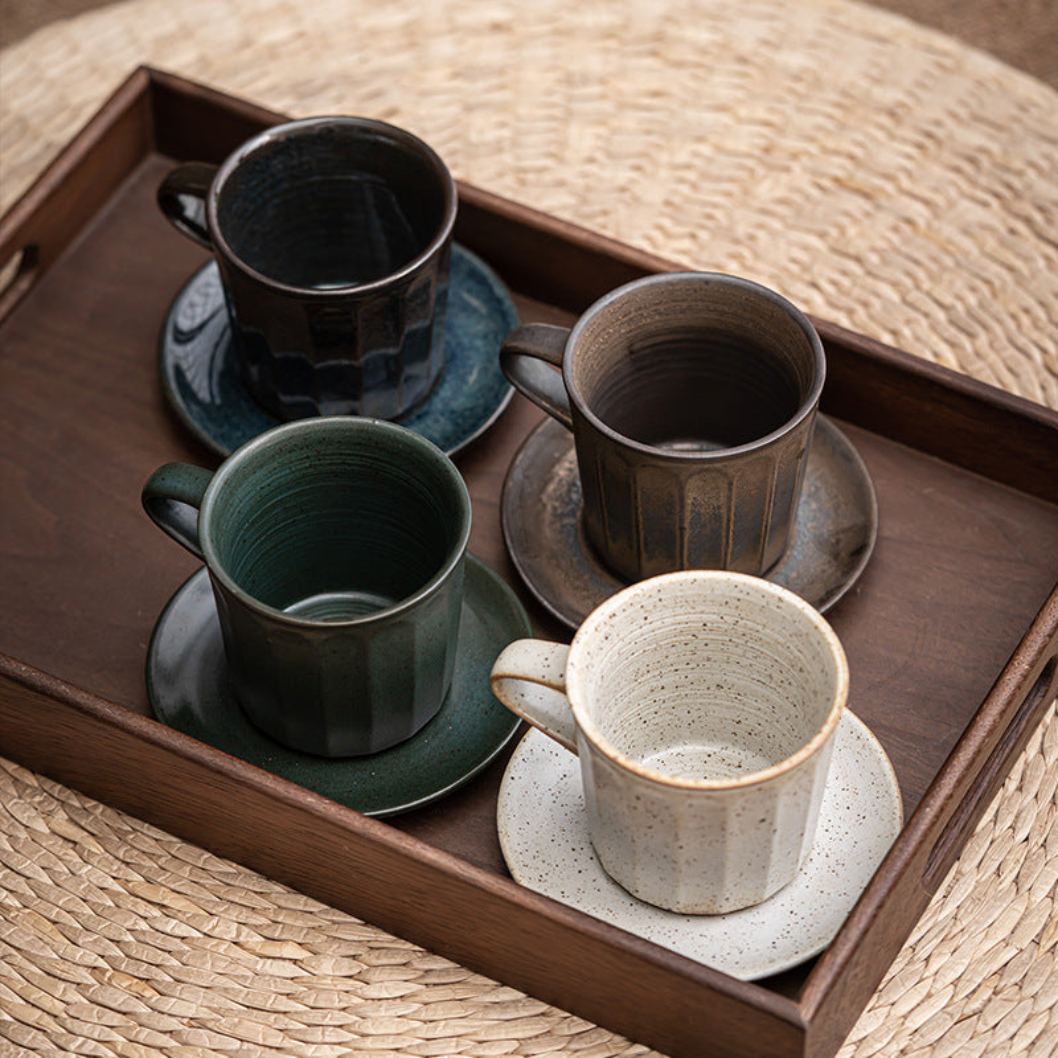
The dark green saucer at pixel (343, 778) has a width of 13.4 cm.
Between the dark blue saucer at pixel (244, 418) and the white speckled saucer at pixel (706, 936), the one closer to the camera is the white speckled saucer.
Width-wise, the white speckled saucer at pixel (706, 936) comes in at 13.1 cm.
